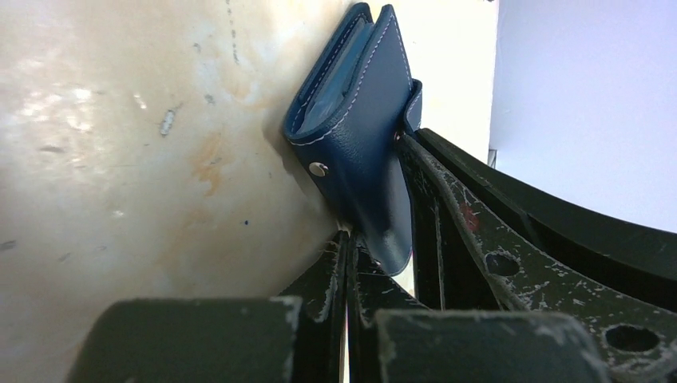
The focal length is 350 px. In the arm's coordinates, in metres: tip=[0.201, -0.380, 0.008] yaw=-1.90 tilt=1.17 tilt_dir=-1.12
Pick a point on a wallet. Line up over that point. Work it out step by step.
Wallet: pixel (356, 104)
Going straight down, the gripper lands at: (343, 236)
Offset right in the image ≈ -0.016 m (as if seen from straight overhead; perspective puts the point's pixel right of the landing spot)
Offset up in the image ≈ 0.054 m
Image right, in the arm's axes = (cos(yaw), sin(yaw)) = (cos(-1.90), sin(-1.90)) = (-0.323, -0.946)
Image up, in the arm's axes = (-sin(yaw), cos(yaw)) = (0.946, -0.323)
Move = offset right · image right + offset up · image up = -0.016 · (-0.323, -0.946) + 0.054 · (0.946, -0.323) = (0.056, -0.002) m
Goal = tip + move = (0.201, -0.380) + (0.056, -0.002) = (0.257, -0.382) m
Length of the move = √(0.056² + (-0.002)²) = 0.056 m
Lined up before moving (within 0.02 m)? 0.056 ≥ 0.02, so no
